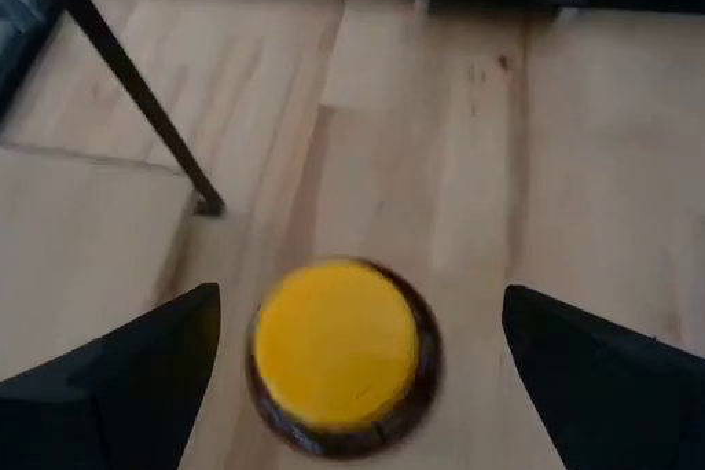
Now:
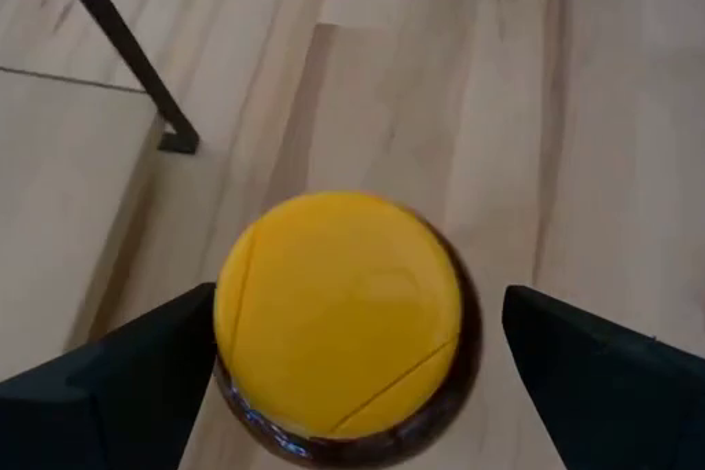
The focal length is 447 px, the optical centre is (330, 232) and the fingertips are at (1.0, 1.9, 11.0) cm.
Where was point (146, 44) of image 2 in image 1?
[180, 126]
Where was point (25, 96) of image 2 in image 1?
[81, 178]
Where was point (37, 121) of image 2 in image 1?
[96, 198]
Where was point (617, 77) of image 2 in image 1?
[570, 149]
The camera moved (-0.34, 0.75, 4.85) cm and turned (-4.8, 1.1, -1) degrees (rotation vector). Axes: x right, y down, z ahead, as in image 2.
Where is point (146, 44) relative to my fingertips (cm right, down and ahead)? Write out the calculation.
In image 1: (180, 126)
Lens distortion: small
Corrected for the turn = (180, 126) rotated by (4.8, -1.1, 1) degrees = (169, 82)
Shift in y = 82 - 44 = 38 px
Pixels from centre = 82 - 232 = -150 px
Depth = (focal length * move down - pixels from centre * move ahead) / shift = (447 * 0.75 - (-150) * 4.85) / 38 = (335.25 - (-727.5)) / 38 = 1062.75 / 38 = 28.0 cm
Right of the camera = (x - centre x) * depth / focal length = (146 - 330) * 28.0 / 447 = -11.5 cm
Down from the camera = (y - centre y) * depth / focal length = (44 - 232) * 28.0 / 447 = -11.8 cm
From the fingertips = (right, down, depth) - fingertips = (-11.5, -11.8, 28.0) - (1.0, 1.9, 11.0) = (-12.5, -13.7, 17.0) cm
Between the fingers? no
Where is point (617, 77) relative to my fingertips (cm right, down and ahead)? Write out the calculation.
In image 1: (570, 149)
Lens distortion: small
Corrected for the turn = (570, 149) rotated by (4.8, -1.1, 1) degrees = (565, 115)
Shift in x = 565 - 617 = -52 px
Pixels from centre = 565 - 330 = 235 px
Depth = (focal length * move right - pixels from centre * move ahead) / shift = (447 * (-0.34) - 235 * 4.85) / (-52) = (-151.98 - 1139.75) / (-52) = -1291.73 / (-52) = 24.8 cm
Right of the camera ≈ 16.2 cm
Down from the camera ≈ -8.7 cm
From the fingertips = (right, down, depth) - fingertips = (16.2, -8.7, 24.8) - (1.0, 1.9, 11.0) = (15.2, -10.6, 13.8) cm
Between the fingers? no
